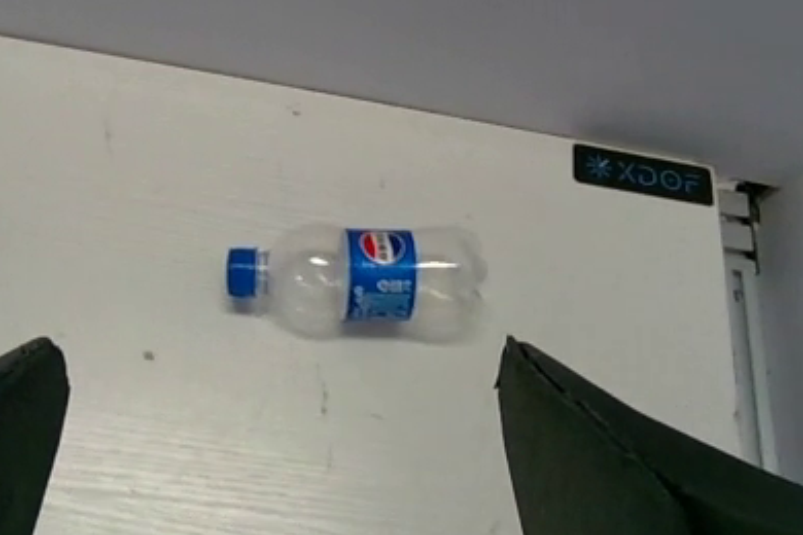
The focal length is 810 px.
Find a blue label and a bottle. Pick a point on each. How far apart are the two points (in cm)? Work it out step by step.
Blue label: at (381, 293), depth ≈ 47.8 cm
Bottle: at (326, 278), depth ≈ 48.2 cm
Difference in the image plane ≈ 3.4 cm
Depth difference = 48.2 - 47.8 = 0.4 cm
Distance = √(difference in the image plane² + depth difference²) = √(3.4² + 0.4²) = 3.4 cm
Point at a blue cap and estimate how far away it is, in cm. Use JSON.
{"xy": [243, 258], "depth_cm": 48.7}
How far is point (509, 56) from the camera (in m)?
0.532
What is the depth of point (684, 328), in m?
0.552
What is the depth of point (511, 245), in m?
0.559
